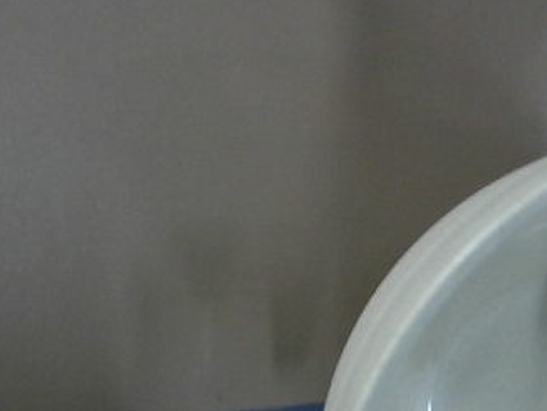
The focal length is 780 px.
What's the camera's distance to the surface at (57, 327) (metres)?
0.18 metres
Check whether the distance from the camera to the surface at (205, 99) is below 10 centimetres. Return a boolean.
False
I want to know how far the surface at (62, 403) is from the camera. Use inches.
7 inches
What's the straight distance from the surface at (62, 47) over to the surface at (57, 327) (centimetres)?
6 centimetres
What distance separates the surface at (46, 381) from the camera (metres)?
0.18 metres
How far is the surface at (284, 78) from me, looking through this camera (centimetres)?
18 centimetres
